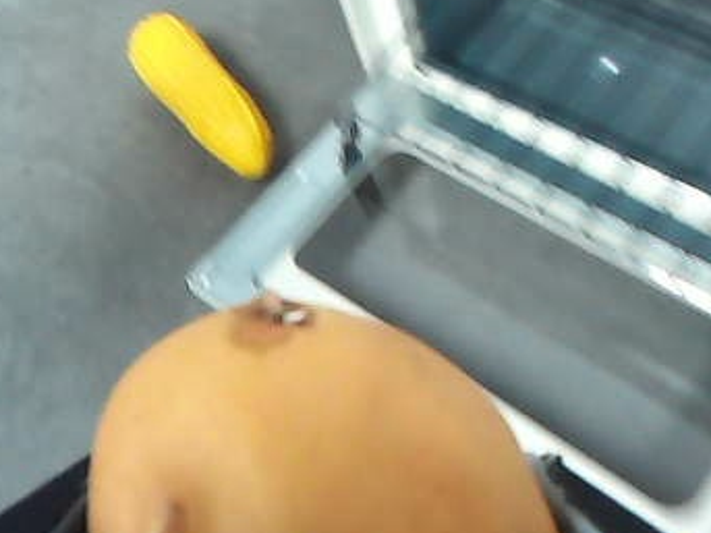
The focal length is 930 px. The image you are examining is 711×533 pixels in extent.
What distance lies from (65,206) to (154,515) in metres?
0.512

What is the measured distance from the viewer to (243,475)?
0.092 m

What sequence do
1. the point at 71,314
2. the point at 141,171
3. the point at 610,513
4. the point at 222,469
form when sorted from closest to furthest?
the point at 222,469
the point at 610,513
the point at 71,314
the point at 141,171

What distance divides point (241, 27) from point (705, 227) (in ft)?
1.076

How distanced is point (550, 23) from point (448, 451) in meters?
0.435

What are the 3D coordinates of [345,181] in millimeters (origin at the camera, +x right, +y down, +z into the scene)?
(-6, -49, 539)

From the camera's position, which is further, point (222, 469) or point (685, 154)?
point (685, 154)

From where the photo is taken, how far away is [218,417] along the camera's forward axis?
3.77 inches

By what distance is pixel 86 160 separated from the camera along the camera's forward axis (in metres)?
0.589

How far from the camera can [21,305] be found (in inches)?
21.56

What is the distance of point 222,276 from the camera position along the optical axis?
467 millimetres

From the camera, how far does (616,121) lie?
468 mm

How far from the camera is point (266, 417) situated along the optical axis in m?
0.095

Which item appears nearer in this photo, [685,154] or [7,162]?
[685,154]

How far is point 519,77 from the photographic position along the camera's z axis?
1.583ft

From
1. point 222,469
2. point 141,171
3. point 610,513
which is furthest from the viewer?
point 141,171

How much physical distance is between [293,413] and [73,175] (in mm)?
524

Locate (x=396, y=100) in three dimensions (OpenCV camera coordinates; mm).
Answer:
(22, -89, 505)

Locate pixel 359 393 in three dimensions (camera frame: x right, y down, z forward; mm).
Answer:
(0, 14, 99)

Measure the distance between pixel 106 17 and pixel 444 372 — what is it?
1.944 feet

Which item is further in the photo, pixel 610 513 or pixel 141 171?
pixel 141 171

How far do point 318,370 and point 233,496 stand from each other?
1.7 centimetres

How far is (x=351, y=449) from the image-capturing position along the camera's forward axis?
3.73 inches
